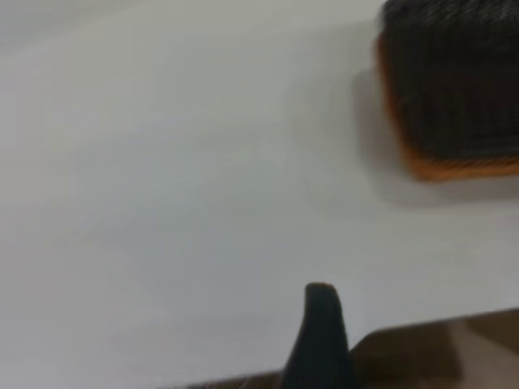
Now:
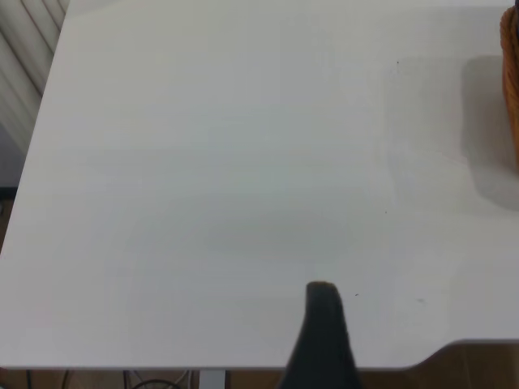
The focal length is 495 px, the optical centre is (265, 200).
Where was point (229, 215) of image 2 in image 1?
[155, 243]
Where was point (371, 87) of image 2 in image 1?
[273, 101]
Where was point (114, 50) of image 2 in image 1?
[18, 89]
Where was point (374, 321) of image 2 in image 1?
[298, 323]
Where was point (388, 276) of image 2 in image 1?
[306, 281]
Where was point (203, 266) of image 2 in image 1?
[137, 296]
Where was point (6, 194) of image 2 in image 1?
out of view
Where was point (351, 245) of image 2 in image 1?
[271, 257]
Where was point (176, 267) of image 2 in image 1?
[111, 301]
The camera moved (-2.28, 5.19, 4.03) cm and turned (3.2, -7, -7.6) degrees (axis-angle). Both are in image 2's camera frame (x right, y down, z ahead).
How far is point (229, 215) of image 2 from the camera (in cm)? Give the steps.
Same point in image 1: (155, 243)
Lens distortion: small
Without the rotation = (155, 243) rotated by (-3.2, 7, 7.6) degrees = (210, 259)
Disparity in y = 259 − 215 = 44 px
Pixels from centre = 259 − 200 = 59 px
Depth = (focal length × move down − pixels from centre × move ahead) ÷ disparity = (495 × 5.19 − 59 × 4.03) ÷ 44 = (2569.05 − 237.77) ÷ 44 = 2331.28 ÷ 44 = 53.0 cm
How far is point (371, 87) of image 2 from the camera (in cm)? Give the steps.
Same point in image 1: (273, 101)
Lens distortion: small
Without the rotation = (273, 101) rotated by (-3.2, 7, 7.6) degrees = (345, 134)
Disparity in y = 134 − 87 = 47 px
Pixels from centre = 134 − 200 = -66 px
Depth = (focal length × move down − pixels from centre × move ahead) ÷ disparity = (495 × 5.19 − (-66) × 4.03) ÷ 47 = (2569.05 − (-265.98)) ÷ 47 = 2835.03 ÷ 47 = 60.3 cm
